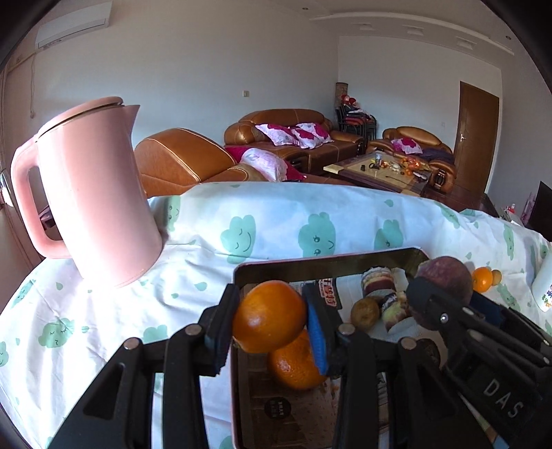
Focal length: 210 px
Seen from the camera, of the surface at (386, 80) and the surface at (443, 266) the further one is the surface at (386, 80).
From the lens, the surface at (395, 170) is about 1582 millimeters away.
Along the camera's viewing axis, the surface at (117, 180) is 179 millimeters out.
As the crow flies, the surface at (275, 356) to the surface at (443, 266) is 122 millimeters.
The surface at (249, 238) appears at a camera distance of 260 millimeters.
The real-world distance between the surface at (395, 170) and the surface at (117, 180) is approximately 1978 millimeters.
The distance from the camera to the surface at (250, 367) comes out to 142 millimeters.
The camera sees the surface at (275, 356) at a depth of 123 millimeters.
